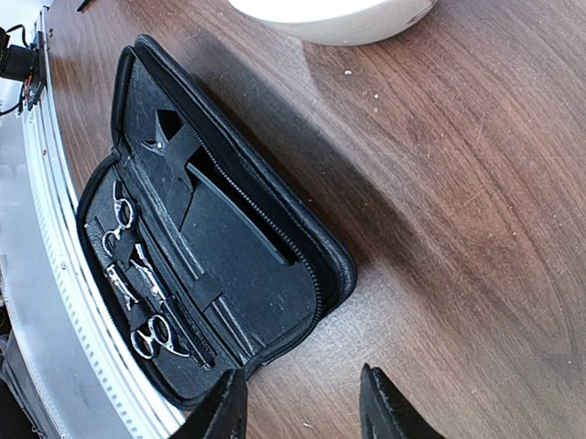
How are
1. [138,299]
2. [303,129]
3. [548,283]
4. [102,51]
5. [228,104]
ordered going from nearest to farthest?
[548,283] < [303,129] < [228,104] < [138,299] < [102,51]

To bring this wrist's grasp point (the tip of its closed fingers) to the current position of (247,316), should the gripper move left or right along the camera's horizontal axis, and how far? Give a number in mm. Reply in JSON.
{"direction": "left", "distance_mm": 31}

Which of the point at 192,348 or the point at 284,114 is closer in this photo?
the point at 284,114

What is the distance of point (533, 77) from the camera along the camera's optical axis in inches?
4.51

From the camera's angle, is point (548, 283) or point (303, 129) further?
point (303, 129)

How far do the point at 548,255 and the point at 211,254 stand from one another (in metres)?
0.184

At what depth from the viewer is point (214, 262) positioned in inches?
7.10

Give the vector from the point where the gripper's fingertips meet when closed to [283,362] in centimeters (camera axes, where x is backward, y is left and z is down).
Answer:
(-8.8, 1.1, 3.6)

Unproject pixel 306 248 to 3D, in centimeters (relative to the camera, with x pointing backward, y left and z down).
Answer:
(-12.1, -0.3, 1.2)

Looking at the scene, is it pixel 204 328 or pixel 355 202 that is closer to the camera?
pixel 355 202

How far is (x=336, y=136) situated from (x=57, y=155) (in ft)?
1.210

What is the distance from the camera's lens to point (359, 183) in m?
0.157

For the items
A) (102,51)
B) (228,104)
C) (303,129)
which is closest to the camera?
(303,129)

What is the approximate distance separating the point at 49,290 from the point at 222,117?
15.62 inches

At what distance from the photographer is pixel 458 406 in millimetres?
134

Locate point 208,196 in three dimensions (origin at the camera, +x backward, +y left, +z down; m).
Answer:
(-0.169, 0.050, -0.012)

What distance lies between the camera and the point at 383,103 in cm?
15.0

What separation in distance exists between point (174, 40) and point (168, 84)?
0.102 metres

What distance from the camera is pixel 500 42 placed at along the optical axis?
120 millimetres

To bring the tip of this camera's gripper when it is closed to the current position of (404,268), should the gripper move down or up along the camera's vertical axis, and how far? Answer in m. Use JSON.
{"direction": "up", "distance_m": 0.029}

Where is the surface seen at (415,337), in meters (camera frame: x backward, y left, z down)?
(-0.146, -0.061, 0.063)

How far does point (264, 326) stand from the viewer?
0.169 metres

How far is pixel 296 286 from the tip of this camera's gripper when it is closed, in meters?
0.061

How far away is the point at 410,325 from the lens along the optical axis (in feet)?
0.482

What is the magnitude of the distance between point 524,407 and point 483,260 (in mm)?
93

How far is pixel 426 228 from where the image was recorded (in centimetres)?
14.3

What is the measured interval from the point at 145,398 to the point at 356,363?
8.98 inches
